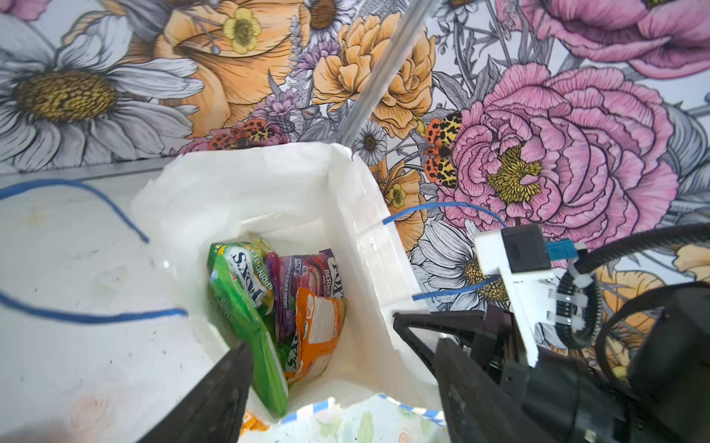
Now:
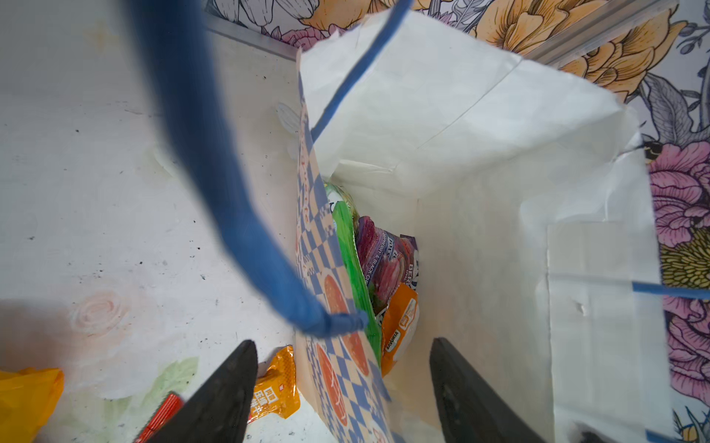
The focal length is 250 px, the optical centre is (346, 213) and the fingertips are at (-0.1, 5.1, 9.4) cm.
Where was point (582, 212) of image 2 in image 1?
[357, 193]
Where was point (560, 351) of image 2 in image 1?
[374, 276]
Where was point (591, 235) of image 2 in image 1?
[363, 203]
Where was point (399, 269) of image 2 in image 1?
[314, 277]
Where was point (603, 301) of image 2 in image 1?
[378, 237]
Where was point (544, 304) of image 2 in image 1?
[361, 253]
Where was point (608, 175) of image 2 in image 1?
[355, 170]
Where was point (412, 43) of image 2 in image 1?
[196, 164]
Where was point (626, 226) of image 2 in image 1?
[371, 192]
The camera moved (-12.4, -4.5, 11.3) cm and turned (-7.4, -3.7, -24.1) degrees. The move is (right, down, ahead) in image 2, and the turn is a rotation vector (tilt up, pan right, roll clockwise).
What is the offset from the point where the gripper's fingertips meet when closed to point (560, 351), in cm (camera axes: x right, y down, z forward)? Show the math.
In image 1: (374, 276)
Lens distortion: small
Corrected for the turn = (374, 276) rotated by (7.4, 3.7, 24.1) degrees = (368, 253)
Disparity in x = 368 − 560 = -192 px
Pixels from centre = 368 − 346 = 22 px
Depth = (focal length × move right − pixels from centre × move ahead) / disparity = (250 × (-12.4) − 22 × 11.3) / (-192) = (-3100 − 248.6) / (-192) = -3348.6 / (-192) = 17.4 cm
Right of the camera ≈ 15.0 cm
Down from the camera ≈ 9.1 cm
From the fingertips = (right, down, depth) − fingertips = (15.0, 9.1, 17.4) − (-0.1, 5.1, 9.4) = (15.1, 4.0, 8.0) cm
If I closed now, would that point be between the fingertips? no
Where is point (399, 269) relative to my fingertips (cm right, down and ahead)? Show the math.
In image 1: (314, 277)
Lens distortion: small
Corrected for the turn = (314, 277) rotated by (7.4, 3.7, 24.1) degrees = (314, 229)
Disparity in x = 314 − 399 = -85 px
Pixels from centre = 314 − 346 = -32 px
Depth = (focal length × move right − pixels from centre × move ahead) / disparity = (250 × (-12.4) − (-32) × 11.3) / (-85) = (-3100 − (-361.6)) / (-85) = -2738.4 / (-85) = 32.2 cm
Right of the camera ≈ 6.9 cm
Down from the camera ≈ 6.8 cm
From the fingertips = (right, down, depth) − fingertips = (6.9, 6.8, 32.2) − (-0.1, 5.1, 9.4) = (7.0, 1.7, 22.8) cm
If I closed now, would that point be between the fingertips? no
